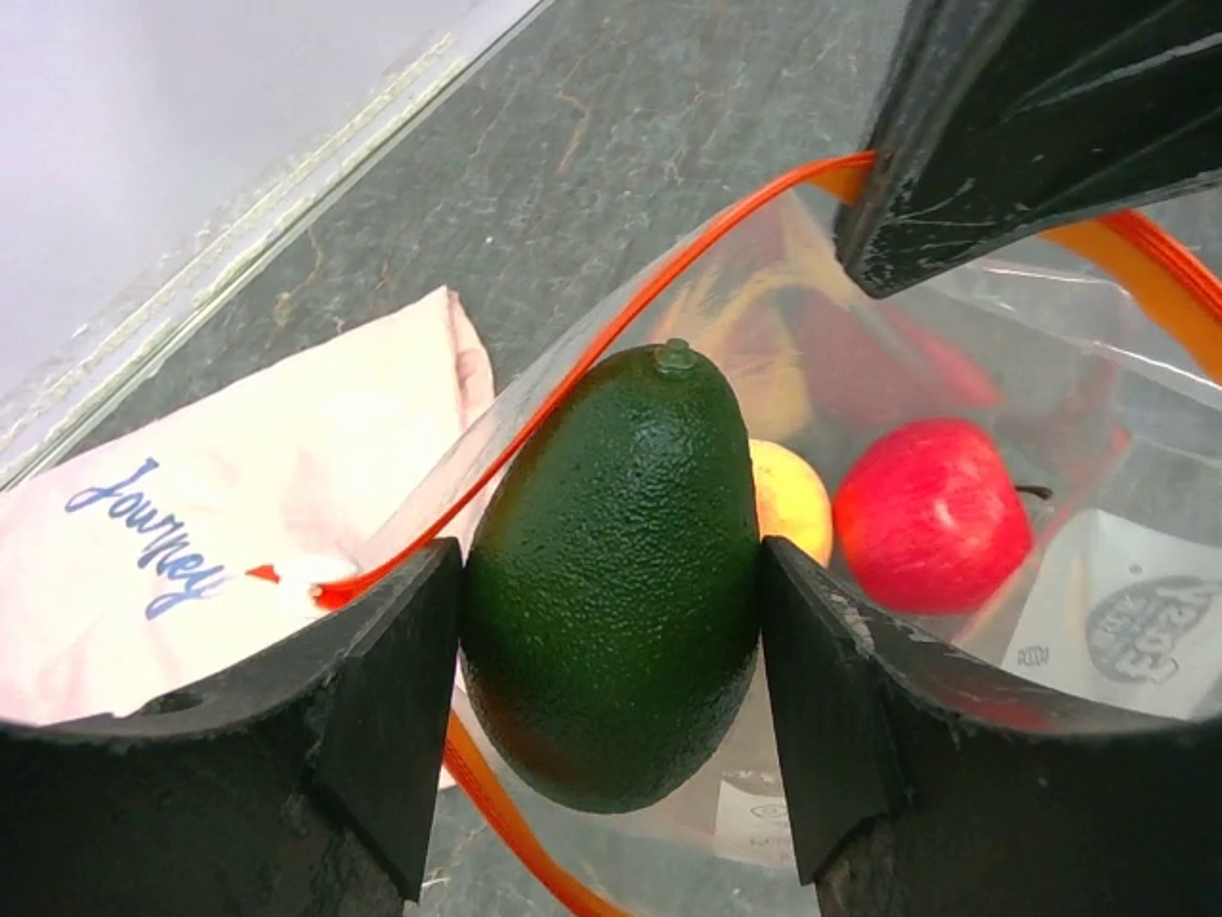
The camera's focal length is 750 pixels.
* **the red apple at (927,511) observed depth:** 10.8 inches.
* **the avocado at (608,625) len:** 3.2 inches.
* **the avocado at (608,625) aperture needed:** 2.0 inches.
